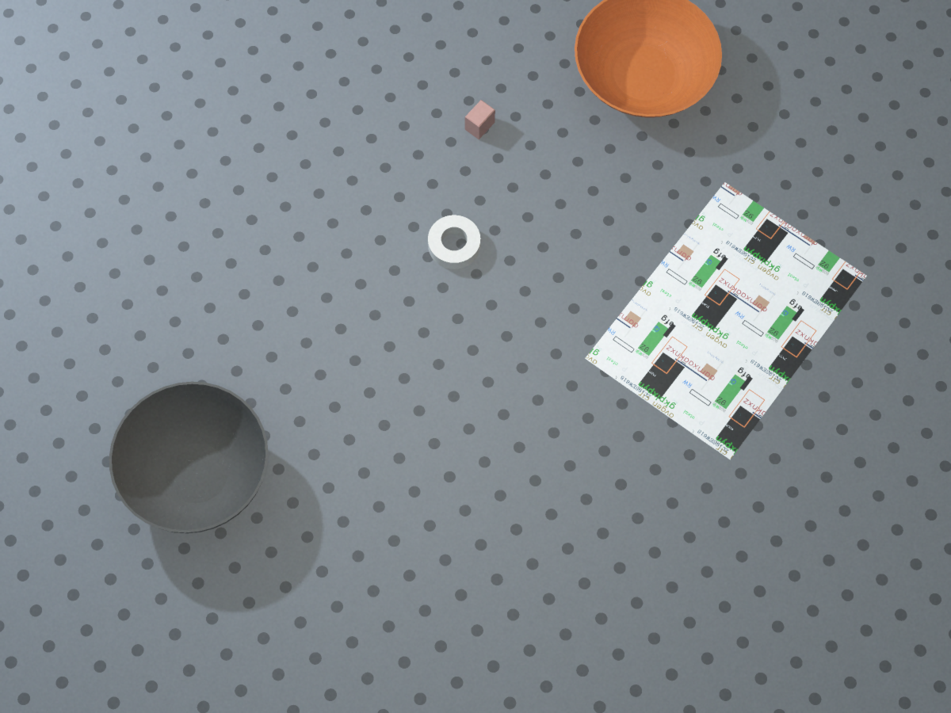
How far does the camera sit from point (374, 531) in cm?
205.8

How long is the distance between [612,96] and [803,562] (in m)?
0.635

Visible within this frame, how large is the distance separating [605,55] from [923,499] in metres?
0.685

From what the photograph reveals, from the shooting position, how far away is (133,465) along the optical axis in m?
2.056

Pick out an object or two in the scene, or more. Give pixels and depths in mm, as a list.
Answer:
- bowl [648,55]: 2287 mm

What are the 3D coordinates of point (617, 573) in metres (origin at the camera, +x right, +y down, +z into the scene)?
(0.163, 0.249, 2.042)

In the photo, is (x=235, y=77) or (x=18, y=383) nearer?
(x=18, y=383)

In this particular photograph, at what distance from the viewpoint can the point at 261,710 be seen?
6.504 ft

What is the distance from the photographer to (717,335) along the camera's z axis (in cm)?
215.0

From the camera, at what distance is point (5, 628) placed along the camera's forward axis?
201.3cm

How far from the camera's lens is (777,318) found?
84.99 inches

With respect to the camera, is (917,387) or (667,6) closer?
(917,387)

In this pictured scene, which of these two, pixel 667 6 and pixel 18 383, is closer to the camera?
pixel 18 383

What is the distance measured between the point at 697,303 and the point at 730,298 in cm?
4.0

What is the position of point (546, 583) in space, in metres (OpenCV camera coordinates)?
(0.081, 0.259, 2.037)

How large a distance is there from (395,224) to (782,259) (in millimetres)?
477

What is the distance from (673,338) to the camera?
7.048ft

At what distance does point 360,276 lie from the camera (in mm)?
2175
